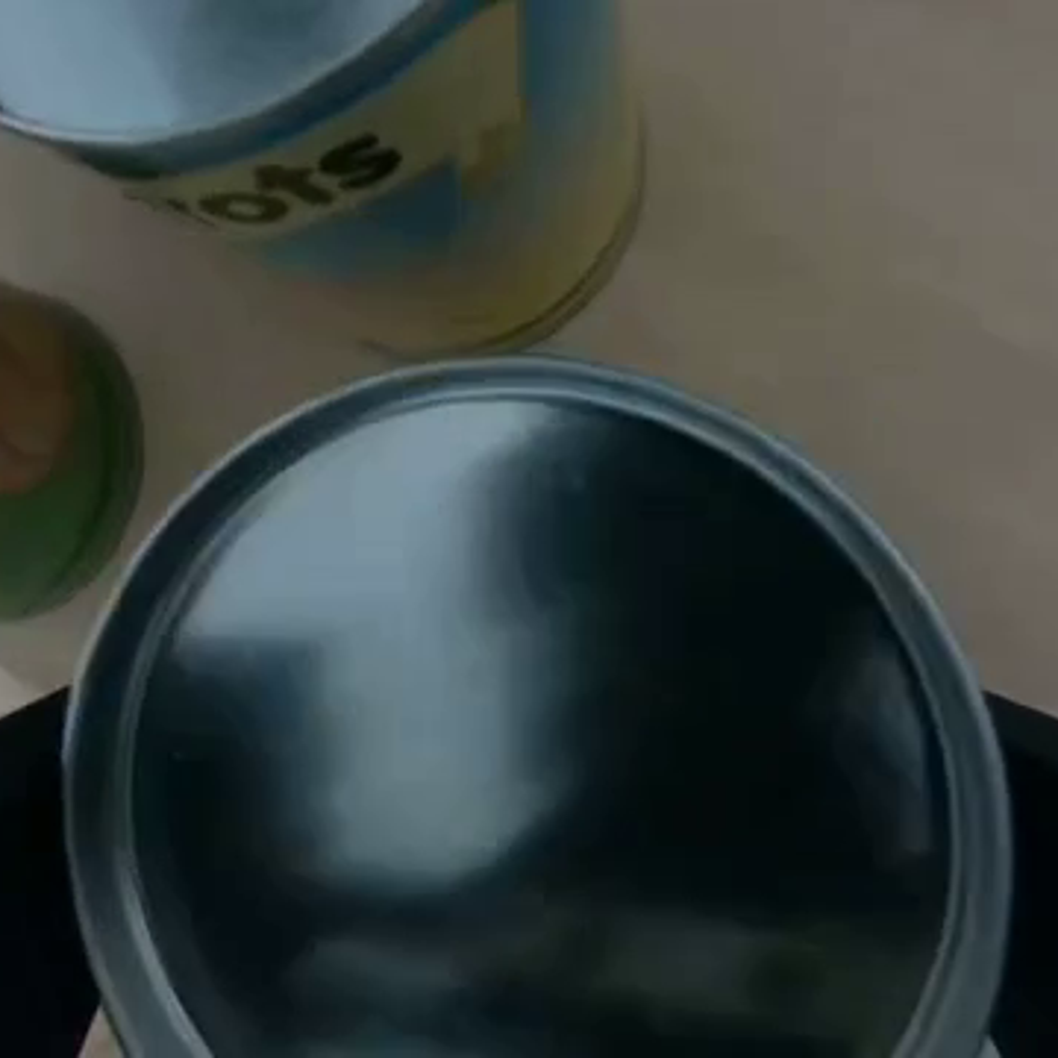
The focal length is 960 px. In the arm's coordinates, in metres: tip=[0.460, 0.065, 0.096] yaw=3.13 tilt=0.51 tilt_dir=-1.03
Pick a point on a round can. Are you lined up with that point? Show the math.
Round can: pixel (539, 768)
Where the gripper would land: (544, 705)
Gap right in the image ≈ 0.006 m
Gap up in the image ≈ -0.002 m
Image right, in the arm's axes = (cos(yaw), sin(yaw)) = (cos(3.13), sin(3.13)) = (-1.000, 0.012)
Image up, in the arm's axes = (-sin(yaw), cos(yaw)) = (-0.012, -1.000)
Move = gap right * image right + gap up * image up = 0.006 * (-1.000, 0.012) + (-0.002) * (-0.012, -1.000) = (-0.006, 0.002) m
Target = tip + move = (0.460, 0.065) + (-0.006, 0.002) = (0.454, 0.067) m
Length of the move = sqrt((-0.006)^2 + 0.002^2) = 0.006 m
Lined up (within 0.02 m)? 0.006 < 0.02, so yes
